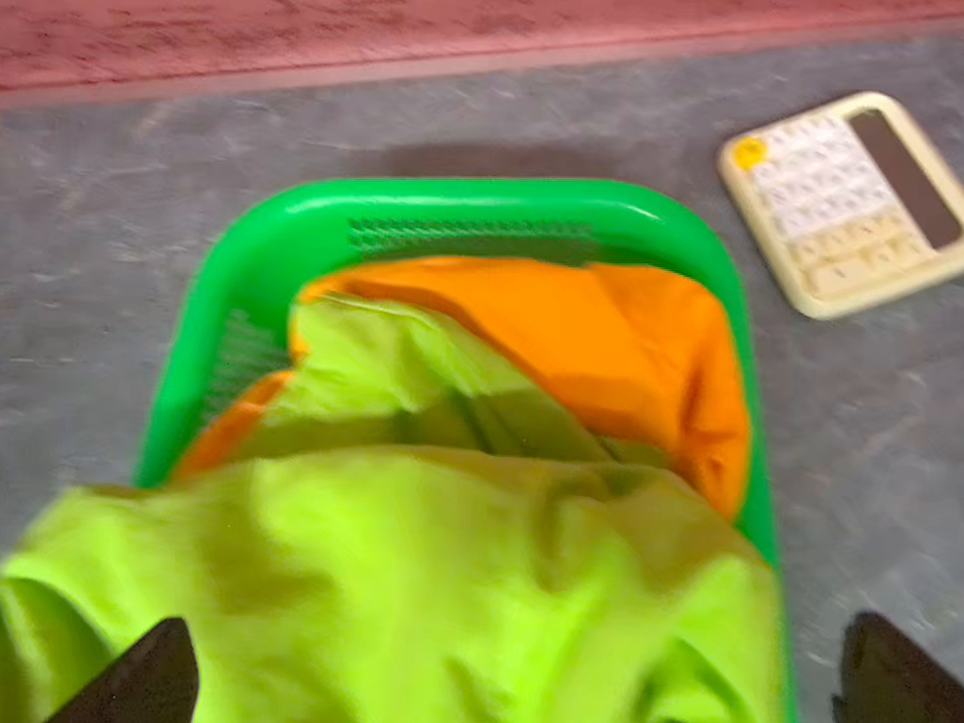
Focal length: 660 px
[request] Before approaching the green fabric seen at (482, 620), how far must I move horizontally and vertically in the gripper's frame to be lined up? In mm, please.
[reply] 5 mm left, then 78 mm down
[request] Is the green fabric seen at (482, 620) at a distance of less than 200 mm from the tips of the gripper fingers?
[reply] yes
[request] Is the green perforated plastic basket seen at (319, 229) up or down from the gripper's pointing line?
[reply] down
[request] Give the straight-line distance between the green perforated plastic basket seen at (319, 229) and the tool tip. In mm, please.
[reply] approx 282 mm
